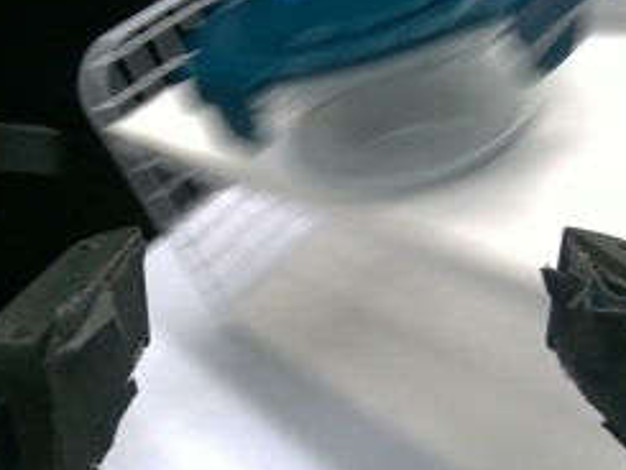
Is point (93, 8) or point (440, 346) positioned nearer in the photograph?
point (440, 346)

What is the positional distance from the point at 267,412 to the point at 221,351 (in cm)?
8.0

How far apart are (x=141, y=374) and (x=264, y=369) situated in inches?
4.57

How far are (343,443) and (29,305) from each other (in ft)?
1.080

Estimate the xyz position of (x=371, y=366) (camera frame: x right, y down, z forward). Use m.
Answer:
(0.041, 0.092, 0.393)

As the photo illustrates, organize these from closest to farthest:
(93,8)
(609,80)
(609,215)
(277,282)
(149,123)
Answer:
(609,215) → (609,80) → (149,123) → (277,282) → (93,8)

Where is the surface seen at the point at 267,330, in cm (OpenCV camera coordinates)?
(-3.7, 7.7, 44.8)

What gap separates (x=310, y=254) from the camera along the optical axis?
1.647 ft

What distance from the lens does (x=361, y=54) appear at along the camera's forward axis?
0.185m

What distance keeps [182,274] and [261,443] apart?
8.64 inches

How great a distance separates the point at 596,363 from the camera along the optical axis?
0.280 feet

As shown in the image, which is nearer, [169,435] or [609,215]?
[609,215]

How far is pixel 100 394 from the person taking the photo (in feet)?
0.254

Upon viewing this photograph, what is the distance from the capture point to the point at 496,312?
15.37 inches

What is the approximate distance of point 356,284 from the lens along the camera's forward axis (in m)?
0.456

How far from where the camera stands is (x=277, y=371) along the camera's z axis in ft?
1.411

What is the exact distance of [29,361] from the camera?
64 millimetres

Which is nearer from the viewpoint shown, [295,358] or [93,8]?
[295,358]

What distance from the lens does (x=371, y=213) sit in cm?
21.9

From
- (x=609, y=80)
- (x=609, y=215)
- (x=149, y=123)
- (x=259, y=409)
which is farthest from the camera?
(x=259, y=409)

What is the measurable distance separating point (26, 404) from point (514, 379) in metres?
0.334

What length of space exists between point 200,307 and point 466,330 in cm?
24.4

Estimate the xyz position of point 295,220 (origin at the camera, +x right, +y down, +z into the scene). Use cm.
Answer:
(-1.8, -1.4, 54.5)
